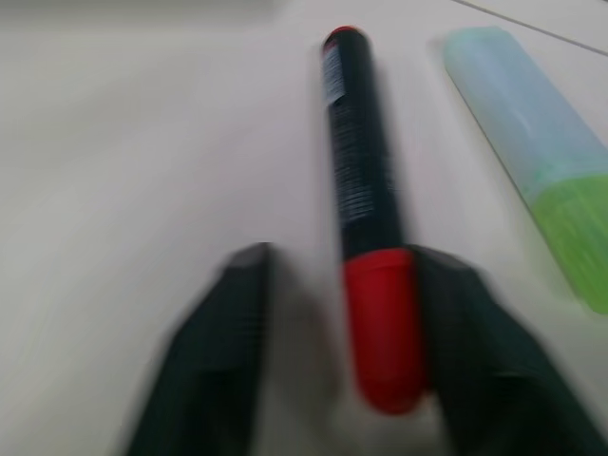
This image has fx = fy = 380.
The physical width of the red marker comes out to 14 millimeters.
Measured in 3D, the distance from the red marker at x=378, y=268 to the small white label at x=332, y=66 is 67 millimeters.
The estimated depth of the small white label from the camera is 116 millimeters.
